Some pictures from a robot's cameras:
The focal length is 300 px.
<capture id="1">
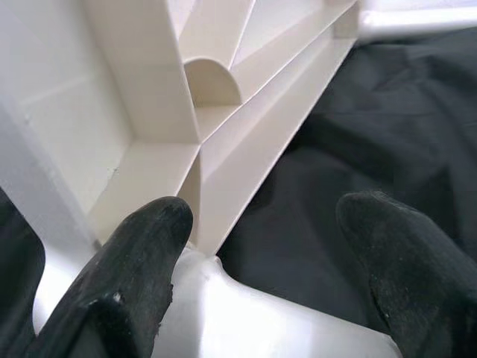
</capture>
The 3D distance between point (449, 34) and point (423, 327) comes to 41.5 cm.
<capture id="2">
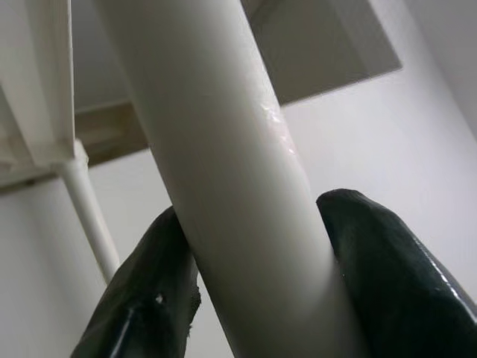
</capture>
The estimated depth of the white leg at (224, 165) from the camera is 6.4 cm.
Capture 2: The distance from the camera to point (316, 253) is 6.7 cm.
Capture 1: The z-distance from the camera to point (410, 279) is 6.6 cm.
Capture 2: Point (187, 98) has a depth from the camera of 6.4 cm.
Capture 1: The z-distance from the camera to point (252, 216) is 17.1 cm.
